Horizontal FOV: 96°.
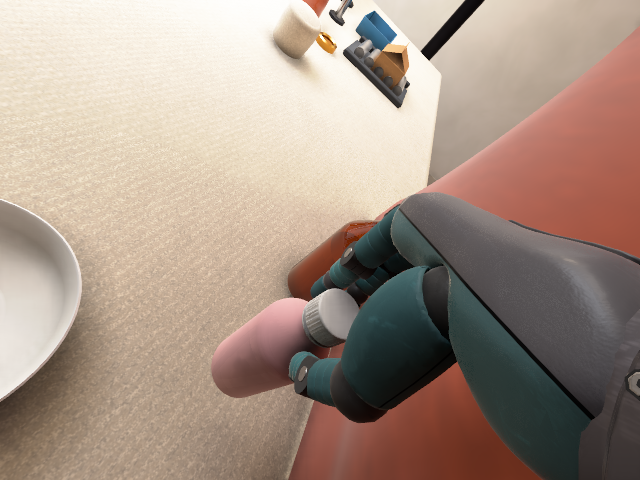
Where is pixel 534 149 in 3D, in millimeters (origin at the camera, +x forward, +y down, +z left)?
(287, -90, -214)

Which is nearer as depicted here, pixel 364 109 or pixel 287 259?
pixel 287 259

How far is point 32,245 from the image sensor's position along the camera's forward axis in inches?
10.04

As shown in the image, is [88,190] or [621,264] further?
[88,190]

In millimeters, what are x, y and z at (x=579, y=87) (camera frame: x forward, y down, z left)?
(308, -163, -277)

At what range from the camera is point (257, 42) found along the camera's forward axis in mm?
677

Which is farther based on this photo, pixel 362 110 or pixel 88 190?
pixel 362 110

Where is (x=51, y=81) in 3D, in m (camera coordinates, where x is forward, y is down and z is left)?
(0.355, -0.195, 0.331)

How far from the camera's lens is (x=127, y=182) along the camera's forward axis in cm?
35.0

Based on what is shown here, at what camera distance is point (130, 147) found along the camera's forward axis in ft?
1.226

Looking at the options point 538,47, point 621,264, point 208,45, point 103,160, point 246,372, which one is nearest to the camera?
point 621,264

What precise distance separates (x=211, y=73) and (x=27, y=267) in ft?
1.433

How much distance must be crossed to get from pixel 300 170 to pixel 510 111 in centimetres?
230.3

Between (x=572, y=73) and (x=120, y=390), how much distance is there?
2744 millimetres

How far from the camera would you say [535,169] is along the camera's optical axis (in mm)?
264

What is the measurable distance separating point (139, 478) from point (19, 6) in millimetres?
577

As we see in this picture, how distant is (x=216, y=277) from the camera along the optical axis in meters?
0.358

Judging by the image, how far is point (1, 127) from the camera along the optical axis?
30.2 centimetres

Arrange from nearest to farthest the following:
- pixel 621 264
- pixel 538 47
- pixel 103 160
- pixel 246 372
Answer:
pixel 621 264, pixel 246 372, pixel 103 160, pixel 538 47

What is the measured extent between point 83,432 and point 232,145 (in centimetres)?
39.9

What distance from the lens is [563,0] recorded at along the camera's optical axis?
169.5 cm

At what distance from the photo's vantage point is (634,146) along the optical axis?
0.200 m

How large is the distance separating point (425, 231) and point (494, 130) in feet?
8.769
